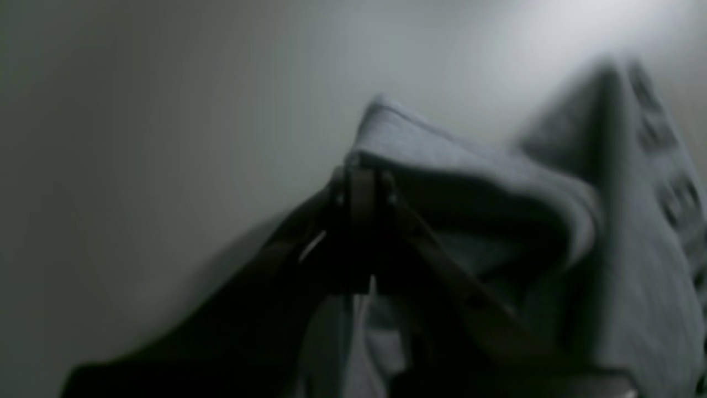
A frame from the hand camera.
Q1. What's the depth of point column 170, row 243 in this frame?
A: 17.2 centimeters
B: 3.0 centimeters
C: 5.4 centimeters
D: 9.6 centimeters
A1. A

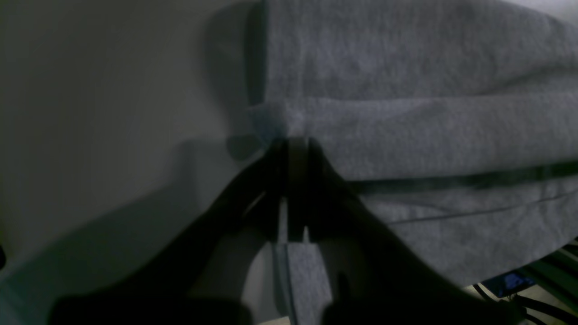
Q2. What's the depth of point column 198, row 106 in this frame?
A: 25.2 centimeters
B: 45.8 centimeters
C: 13.9 centimeters
D: 83.0 centimeters
A2. C

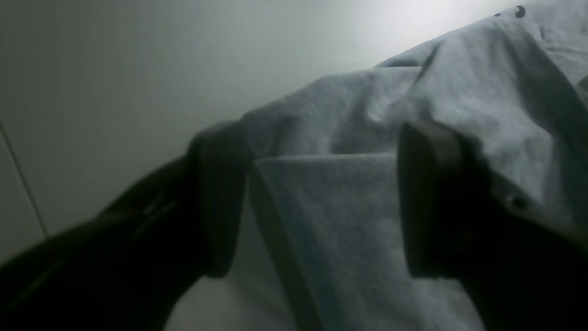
Q3. What's the depth of point column 276, row 133 in this frame?
A: 36.7 centimeters
B: 21.2 centimeters
C: 63.6 centimeters
D: 110.2 centimeters
A3. B

